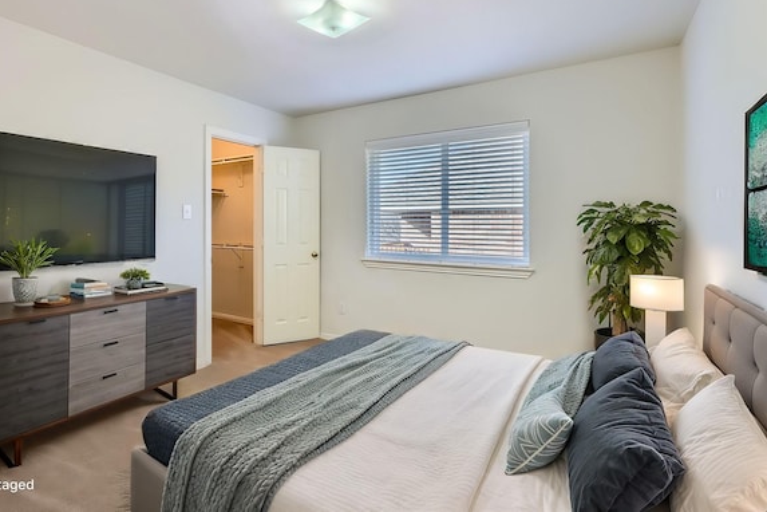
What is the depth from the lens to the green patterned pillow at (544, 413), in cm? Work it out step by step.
Edge pixels: (568, 356), (525, 473)
True span parallel to the image plane: about 39.2 cm
Span in the image = sqrt((568 - 525)^2 + (473 - 356)^2) = 125 px
Focal length: about 410 px
Depth = focal length * true span / span in the image = 410 * 39.2 / 125 = 128.6 cm
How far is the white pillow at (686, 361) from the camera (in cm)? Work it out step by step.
Edge pixels: (660, 340), (696, 392)
True span parallel to the image plane: about 25.0 cm
Span in the image = sqrt((696 - 660)^2 + (392 - 340)^2) = 63 px
Depth = focal length * true span / span in the image = 410 * 25.0 / 63 = 162.7 cm
